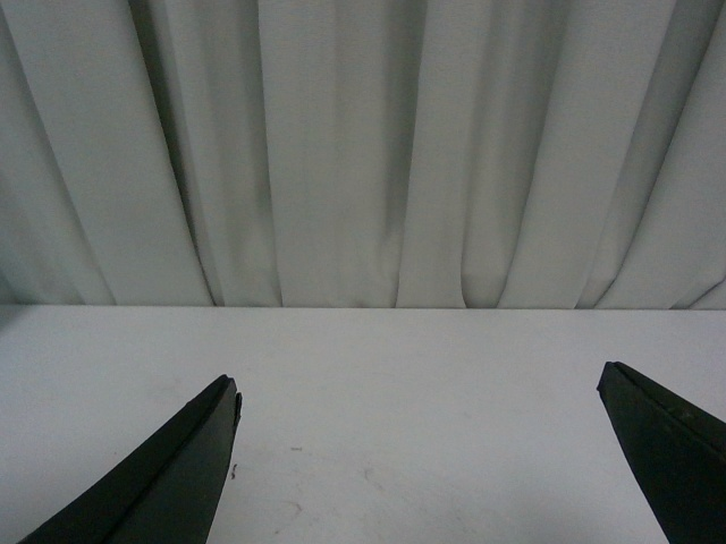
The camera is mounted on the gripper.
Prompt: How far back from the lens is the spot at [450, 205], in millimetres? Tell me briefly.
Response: From the viewpoint of this photo, the spot at [450, 205] is 487 mm away.

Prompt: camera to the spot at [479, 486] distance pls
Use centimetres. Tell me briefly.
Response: In this image, the depth of the spot at [479, 486] is roughly 37.0 cm.

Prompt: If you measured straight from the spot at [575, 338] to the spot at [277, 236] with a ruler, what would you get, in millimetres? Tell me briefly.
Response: From the spot at [575, 338] to the spot at [277, 236] it is 375 mm.

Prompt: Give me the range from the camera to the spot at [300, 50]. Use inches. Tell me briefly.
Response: The camera sees the spot at [300, 50] at a depth of 15.8 in.

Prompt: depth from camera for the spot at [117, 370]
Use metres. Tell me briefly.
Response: The spot at [117, 370] appears at a camera distance of 0.499 m.

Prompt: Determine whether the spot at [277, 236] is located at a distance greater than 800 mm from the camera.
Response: No.

